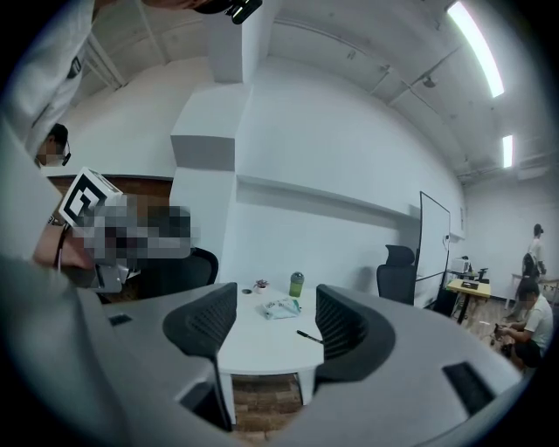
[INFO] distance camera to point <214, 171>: 28.1 in
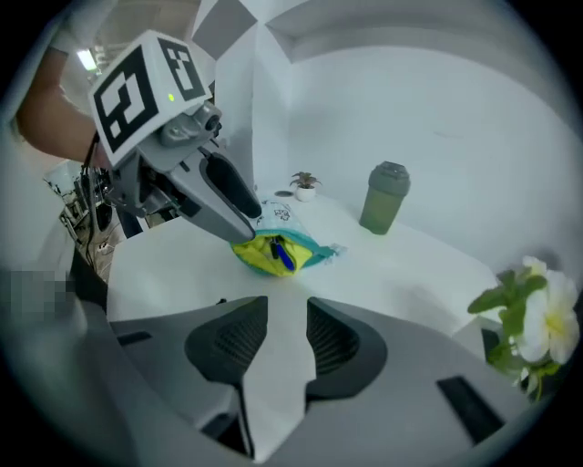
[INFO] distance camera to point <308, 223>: 12.3 in
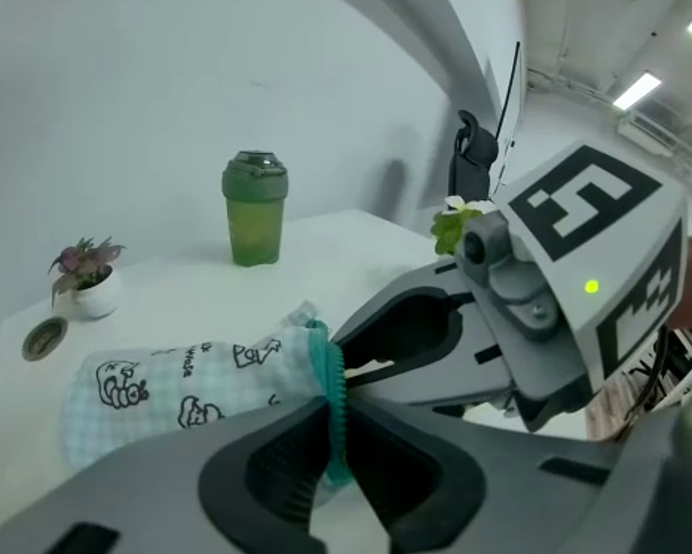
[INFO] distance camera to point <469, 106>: 47.8 in
